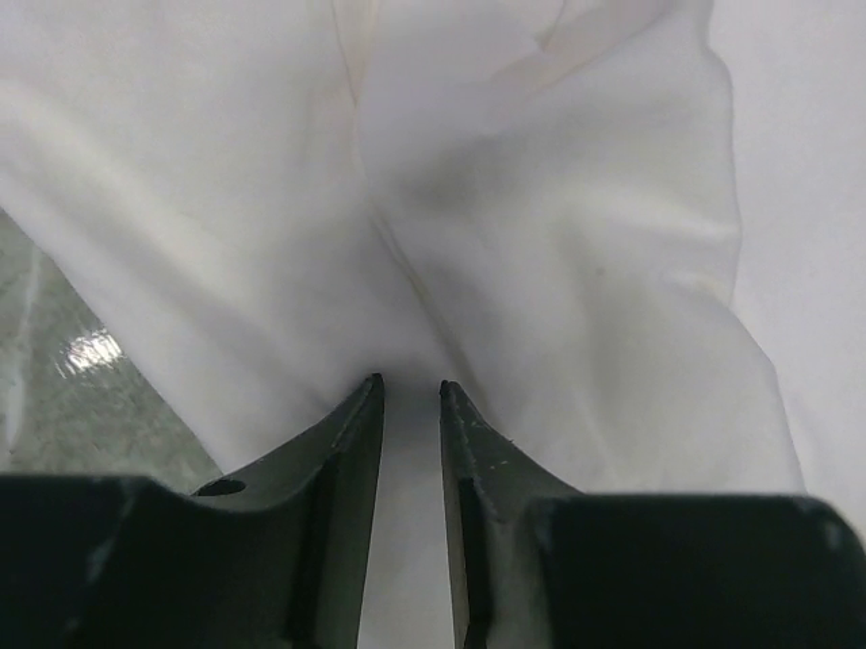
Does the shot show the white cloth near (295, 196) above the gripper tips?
yes
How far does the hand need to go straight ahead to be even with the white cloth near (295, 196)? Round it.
approximately 0.03 metres
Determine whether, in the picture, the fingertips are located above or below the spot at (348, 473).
above
